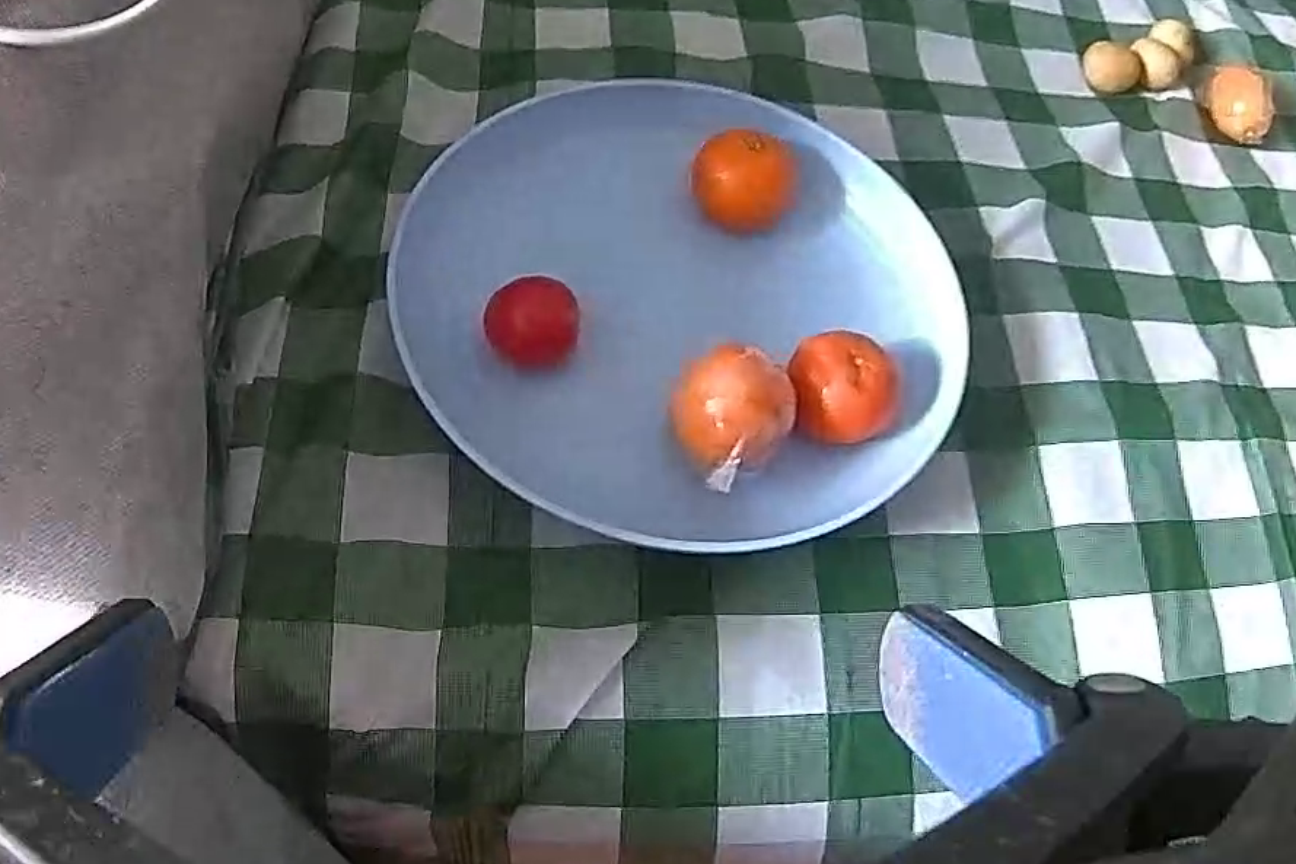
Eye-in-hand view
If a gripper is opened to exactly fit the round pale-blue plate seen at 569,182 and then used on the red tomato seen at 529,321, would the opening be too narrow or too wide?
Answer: too wide
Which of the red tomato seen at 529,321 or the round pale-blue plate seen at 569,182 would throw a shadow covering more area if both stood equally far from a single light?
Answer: the round pale-blue plate
